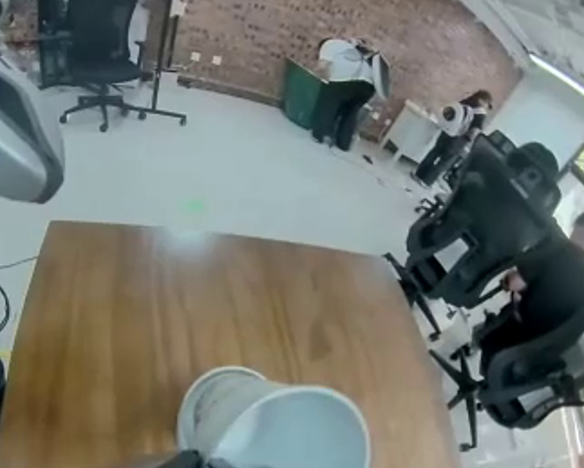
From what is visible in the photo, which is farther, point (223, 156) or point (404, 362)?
point (223, 156)

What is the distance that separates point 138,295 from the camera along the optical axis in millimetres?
267

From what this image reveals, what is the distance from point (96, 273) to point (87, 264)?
0.018m

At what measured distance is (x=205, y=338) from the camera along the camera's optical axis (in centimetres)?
27.1

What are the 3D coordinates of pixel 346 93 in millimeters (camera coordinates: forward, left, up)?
(3123, -643, 1553)

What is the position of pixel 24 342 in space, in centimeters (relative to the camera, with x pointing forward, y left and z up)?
(16.2, 25.2, -9.1)

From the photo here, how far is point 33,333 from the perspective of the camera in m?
0.173

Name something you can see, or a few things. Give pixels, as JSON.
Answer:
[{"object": "standing paper cup", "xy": [203, 402]}, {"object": "held paper cup", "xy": [297, 434]}]

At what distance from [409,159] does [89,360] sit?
487.4cm

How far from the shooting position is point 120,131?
1955mm

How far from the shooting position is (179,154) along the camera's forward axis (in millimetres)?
1990

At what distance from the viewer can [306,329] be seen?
354mm

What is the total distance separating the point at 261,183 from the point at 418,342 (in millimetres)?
1820

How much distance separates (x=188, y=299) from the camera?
0.298 metres

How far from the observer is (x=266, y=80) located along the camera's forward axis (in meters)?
3.395

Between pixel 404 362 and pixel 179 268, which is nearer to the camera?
pixel 179 268

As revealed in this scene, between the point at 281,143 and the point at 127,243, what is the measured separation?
2674 millimetres

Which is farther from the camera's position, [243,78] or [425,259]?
[243,78]
